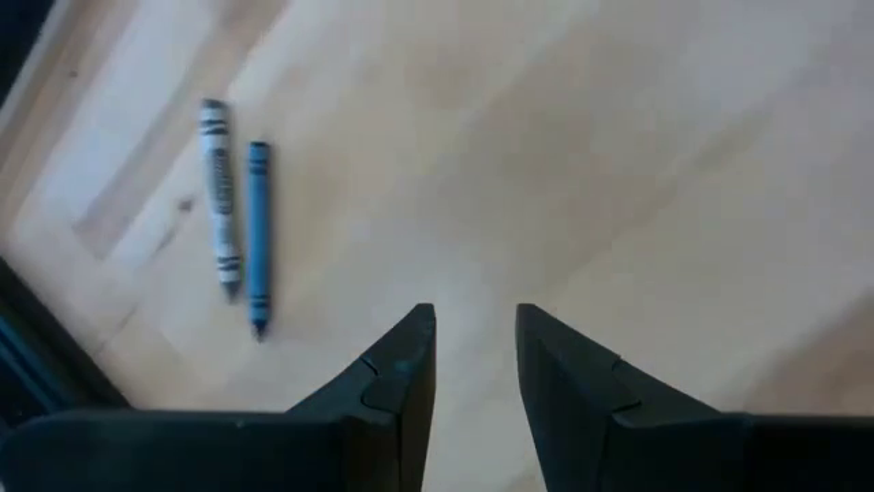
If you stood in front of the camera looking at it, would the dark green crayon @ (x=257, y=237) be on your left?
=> No
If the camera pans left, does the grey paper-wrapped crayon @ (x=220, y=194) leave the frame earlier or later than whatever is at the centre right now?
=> Later
